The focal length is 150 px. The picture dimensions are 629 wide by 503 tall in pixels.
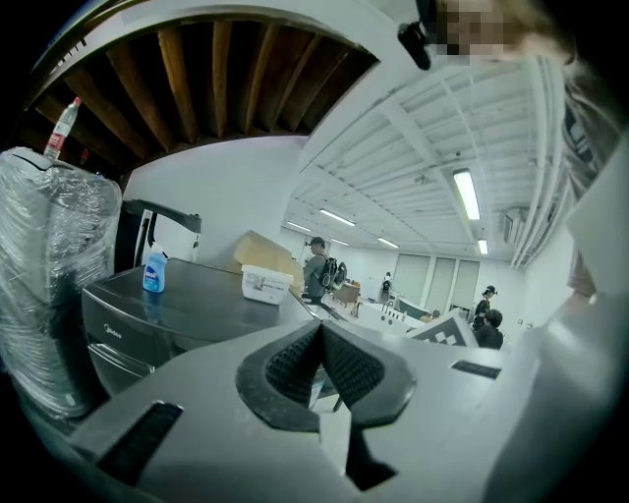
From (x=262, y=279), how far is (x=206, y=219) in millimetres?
1282

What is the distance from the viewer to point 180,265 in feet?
1.574

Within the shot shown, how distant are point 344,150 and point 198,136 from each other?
1.799 metres

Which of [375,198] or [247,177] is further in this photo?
[375,198]

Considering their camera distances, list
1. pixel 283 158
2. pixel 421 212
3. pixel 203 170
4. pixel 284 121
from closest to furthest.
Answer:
pixel 203 170, pixel 284 121, pixel 283 158, pixel 421 212

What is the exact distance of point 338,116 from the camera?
1099 millimetres

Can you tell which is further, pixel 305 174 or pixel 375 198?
pixel 375 198

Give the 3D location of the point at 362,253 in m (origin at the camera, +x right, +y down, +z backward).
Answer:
(1.775, 0.174, -5.665)

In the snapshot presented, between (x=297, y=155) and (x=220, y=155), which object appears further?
(x=297, y=155)

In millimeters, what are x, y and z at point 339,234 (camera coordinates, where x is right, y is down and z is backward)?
(801, -539, -5173)

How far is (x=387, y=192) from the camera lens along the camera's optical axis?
250.8cm

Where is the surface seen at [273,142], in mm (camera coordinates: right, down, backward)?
(-497, -1232, -1460)

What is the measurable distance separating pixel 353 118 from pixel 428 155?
0.869 meters

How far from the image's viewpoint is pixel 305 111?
1146mm

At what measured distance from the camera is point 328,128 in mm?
1274

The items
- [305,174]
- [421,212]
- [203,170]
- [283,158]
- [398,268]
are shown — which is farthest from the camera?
[398,268]

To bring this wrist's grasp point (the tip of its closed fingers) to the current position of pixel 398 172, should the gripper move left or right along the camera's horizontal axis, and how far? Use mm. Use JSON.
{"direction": "right", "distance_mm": 1209}

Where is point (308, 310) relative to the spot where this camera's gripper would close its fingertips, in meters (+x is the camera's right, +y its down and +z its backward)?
(-0.037, 0.150, -0.358)

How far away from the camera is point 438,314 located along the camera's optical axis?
10.780 ft

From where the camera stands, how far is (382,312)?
273.8 centimetres

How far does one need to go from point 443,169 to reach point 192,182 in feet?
8.872

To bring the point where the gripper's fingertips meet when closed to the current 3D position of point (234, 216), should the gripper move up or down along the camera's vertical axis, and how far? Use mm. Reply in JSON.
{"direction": "up", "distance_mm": 393}

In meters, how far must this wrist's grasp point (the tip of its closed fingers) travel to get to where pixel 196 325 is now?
0.266

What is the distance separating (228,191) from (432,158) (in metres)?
2.179

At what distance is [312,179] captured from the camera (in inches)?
111.82

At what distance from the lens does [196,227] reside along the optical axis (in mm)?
977

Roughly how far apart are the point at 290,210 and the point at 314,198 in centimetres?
112.7
